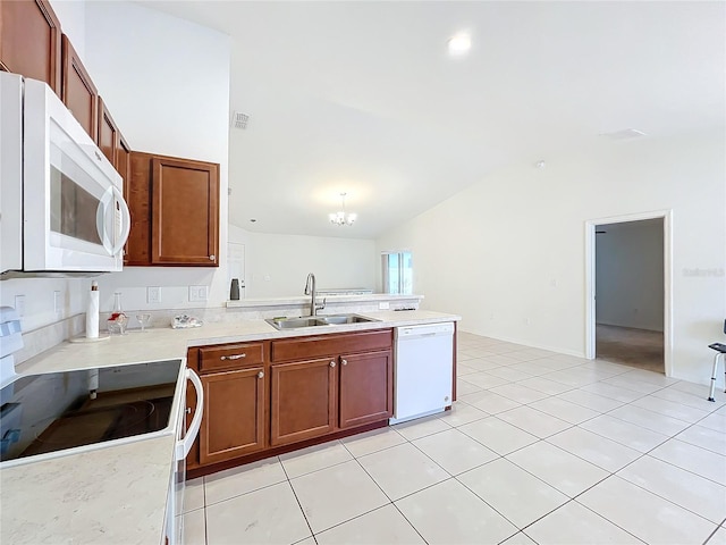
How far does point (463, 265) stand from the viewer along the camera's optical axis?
6.71m

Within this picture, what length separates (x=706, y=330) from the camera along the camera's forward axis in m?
3.62

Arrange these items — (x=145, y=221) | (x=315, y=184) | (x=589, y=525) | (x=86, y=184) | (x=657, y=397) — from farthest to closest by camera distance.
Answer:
(x=315, y=184) > (x=657, y=397) > (x=145, y=221) > (x=589, y=525) > (x=86, y=184)

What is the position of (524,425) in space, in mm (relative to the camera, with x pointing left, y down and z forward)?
(-1378, 1301, 2686)

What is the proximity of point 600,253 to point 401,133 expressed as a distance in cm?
666

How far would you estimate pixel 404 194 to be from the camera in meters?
6.75

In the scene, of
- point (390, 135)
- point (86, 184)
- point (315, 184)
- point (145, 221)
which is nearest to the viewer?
point (86, 184)

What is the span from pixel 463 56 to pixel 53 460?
324 centimetres

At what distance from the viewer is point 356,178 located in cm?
589

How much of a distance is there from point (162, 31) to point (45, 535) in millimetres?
3137

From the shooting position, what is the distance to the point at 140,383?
1225mm

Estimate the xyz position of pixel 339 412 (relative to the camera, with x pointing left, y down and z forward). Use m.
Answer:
(0.17, 1.05, 2.37)

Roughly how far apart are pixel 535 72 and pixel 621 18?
0.65m

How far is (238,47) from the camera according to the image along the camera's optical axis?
9.01 feet

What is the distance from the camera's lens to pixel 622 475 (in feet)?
6.64

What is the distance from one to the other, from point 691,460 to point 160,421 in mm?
3269

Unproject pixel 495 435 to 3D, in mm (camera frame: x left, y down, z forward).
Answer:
(-1058, 1303, 2521)

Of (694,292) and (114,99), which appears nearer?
(114,99)

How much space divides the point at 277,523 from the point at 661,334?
8387 millimetres

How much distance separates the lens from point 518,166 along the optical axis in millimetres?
5559

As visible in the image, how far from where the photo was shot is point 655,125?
11.4ft

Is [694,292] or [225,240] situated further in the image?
[694,292]
